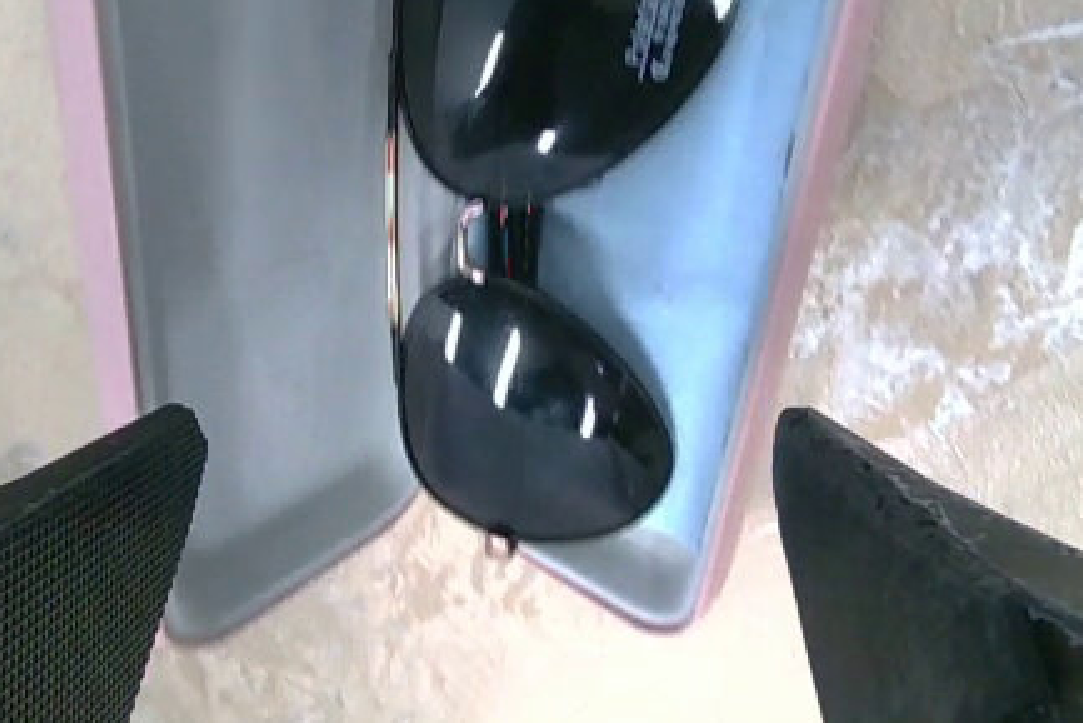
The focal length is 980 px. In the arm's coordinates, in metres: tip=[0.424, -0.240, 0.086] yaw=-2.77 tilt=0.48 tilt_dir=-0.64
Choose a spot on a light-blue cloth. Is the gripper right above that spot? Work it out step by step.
Light-blue cloth: at (659, 256)
Going straight down, the gripper lands at: (574, 270)
Offset right in the image: about 0.017 m
Offset up in the image: about 0.005 m
Image right, in the arm's axes = (cos(yaw), sin(yaw)) = (cos(-2.77), sin(-2.77)) = (-0.932, -0.363)
Image up, in the arm's axes = (-sin(yaw), cos(yaw)) = (0.363, -0.932)
Move = offset right * image right + offset up * image up = 0.017 * (-0.932, -0.363) + 0.005 * (0.363, -0.932) = (-0.014, -0.011) m
Target = tip + move = (0.424, -0.240) + (-0.014, -0.011) = (0.410, -0.251) m
Distance to move = sqrt((-0.014)^2 + (-0.011)^2) = 0.018 m
Lined up (within 0.02 m)? 0.018 < 0.02, so yes
